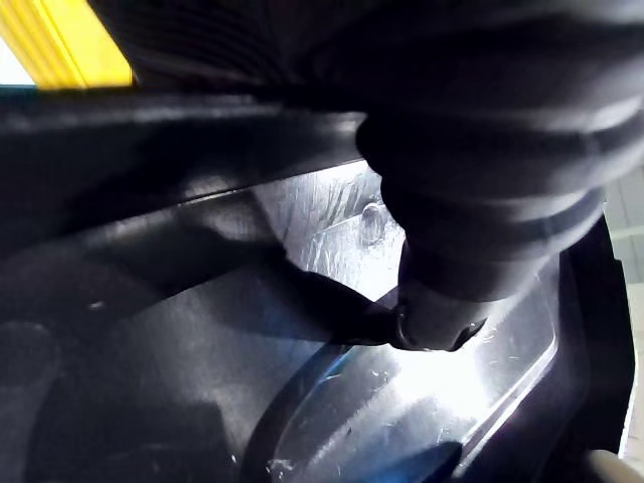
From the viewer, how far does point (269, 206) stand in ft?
0.31

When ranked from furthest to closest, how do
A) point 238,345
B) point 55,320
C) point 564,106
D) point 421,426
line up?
1. point 421,426
2. point 238,345
3. point 55,320
4. point 564,106

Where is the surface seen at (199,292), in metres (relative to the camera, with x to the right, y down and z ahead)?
(-0.037, 0.011, 0.086)

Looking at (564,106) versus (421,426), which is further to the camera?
(421,426)

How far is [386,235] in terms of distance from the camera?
0.12 m

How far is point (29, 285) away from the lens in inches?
2.59

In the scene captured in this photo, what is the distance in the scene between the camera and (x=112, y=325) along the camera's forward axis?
0.247 ft

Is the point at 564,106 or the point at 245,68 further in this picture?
the point at 245,68

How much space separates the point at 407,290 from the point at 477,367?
9.6 cm

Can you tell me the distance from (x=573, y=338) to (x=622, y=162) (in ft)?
0.76

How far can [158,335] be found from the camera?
0.266 ft

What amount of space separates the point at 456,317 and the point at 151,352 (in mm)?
78

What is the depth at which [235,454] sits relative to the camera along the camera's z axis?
0.289 ft

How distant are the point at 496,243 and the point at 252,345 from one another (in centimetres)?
7.2

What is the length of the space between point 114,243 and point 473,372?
0.15 meters

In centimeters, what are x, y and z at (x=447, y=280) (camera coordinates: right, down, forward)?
(2.6, 0.6, 6.8)

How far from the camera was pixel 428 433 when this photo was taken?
0.12m

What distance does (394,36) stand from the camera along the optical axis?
4.5 cm

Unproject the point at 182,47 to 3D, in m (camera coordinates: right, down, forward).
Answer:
(-0.042, -0.059, 0.088)

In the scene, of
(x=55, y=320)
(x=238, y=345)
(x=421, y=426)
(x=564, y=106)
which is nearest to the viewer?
(x=564, y=106)

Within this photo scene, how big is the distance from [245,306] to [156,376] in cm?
2.8

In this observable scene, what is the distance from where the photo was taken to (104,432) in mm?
73

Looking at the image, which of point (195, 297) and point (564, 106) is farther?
point (195, 297)
